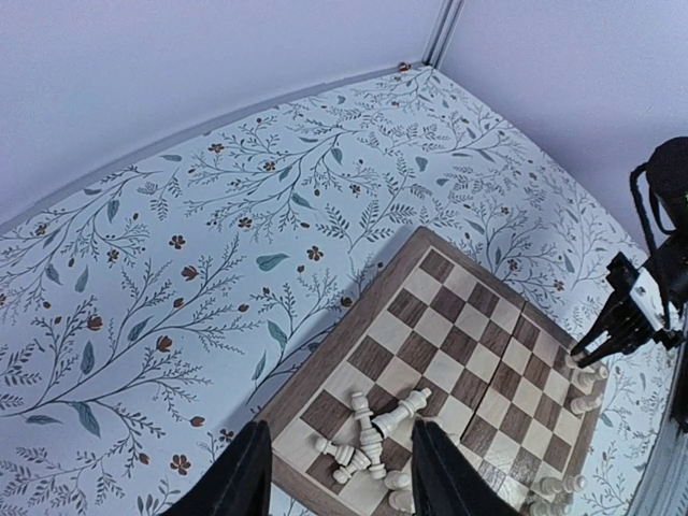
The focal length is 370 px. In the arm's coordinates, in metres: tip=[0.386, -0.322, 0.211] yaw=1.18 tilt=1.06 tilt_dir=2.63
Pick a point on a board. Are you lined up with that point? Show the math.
Board: at (438, 325)
Where the gripper would land if lowered vertically: (292, 460)
Gap right in the picture ≈ 0.126 m
Gap up in the picture ≈ 0.119 m
Picture right, in the arm's axes = (cos(yaw), sin(yaw)) = (cos(1.18), sin(1.18)) = (0.381, 0.925)
Picture up, in the arm's axes = (-sin(yaw), cos(yaw)) = (-0.925, 0.381)
Move = gap right × picture right + gap up × picture up = 0.126 × (0.381, 0.925) + 0.119 × (-0.925, 0.381) = (-0.062, 0.162) m
Goal = tip + move = (0.386, -0.322) + (-0.062, 0.162) = (0.324, -0.160) m
Distance to move = √((-0.062)² + 0.162²) = 0.173 m
Lined up (within 0.02 m)? 0.173 ≥ 0.02, so no
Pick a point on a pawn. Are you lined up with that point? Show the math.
Pawn: at (584, 403)
Where the gripper would land if lowered vertically: (292, 460)
Gap right in the picture ≈ 0.273 m
Gap up in the picture ≈ 0.029 m
Picture right, in the arm's axes = (cos(yaw), sin(yaw)) = (cos(1.18), sin(1.18)) = (0.381, 0.925)
Picture up, in the arm's axes = (-sin(yaw), cos(yaw)) = (-0.925, 0.381)
Move = gap right × picture right + gap up × picture up = 0.273 × (0.381, 0.925) + 0.029 × (-0.925, 0.381) = (0.077, 0.264) m
Goal = tip + move = (0.386, -0.322) + (0.077, 0.264) = (0.463, -0.058) m
Distance to move = √(0.077² + 0.264²) = 0.275 m
Lined up (within 0.02 m)? 0.275 ≥ 0.02, so no
